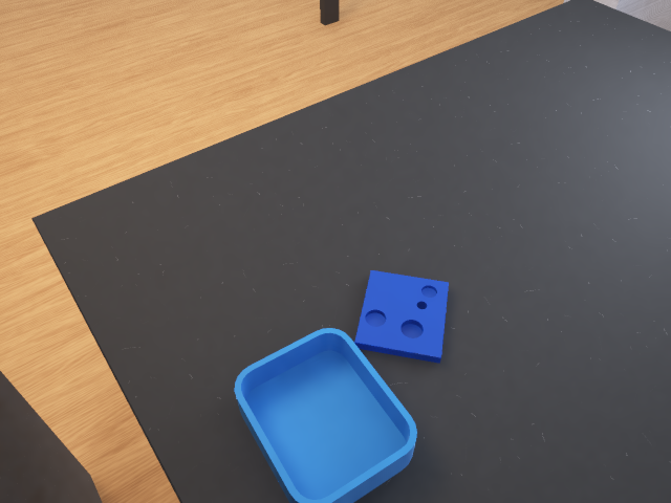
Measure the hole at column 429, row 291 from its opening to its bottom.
0.5 cm.

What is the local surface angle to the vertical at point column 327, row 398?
90°.

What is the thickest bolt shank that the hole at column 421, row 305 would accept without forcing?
1.3 cm.

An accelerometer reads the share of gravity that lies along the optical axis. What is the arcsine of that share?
47°.

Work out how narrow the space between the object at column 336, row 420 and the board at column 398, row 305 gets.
1.2 cm.

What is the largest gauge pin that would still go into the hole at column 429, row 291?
2.1 cm.

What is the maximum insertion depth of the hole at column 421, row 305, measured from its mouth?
1.1 cm.

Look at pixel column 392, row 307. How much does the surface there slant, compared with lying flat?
0°.

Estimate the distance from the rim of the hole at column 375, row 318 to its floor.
0.7 cm.

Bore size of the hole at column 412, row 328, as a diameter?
2.8 cm.

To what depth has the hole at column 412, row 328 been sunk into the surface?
0.9 cm.

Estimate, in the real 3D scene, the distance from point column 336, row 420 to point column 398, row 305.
17.6 cm.

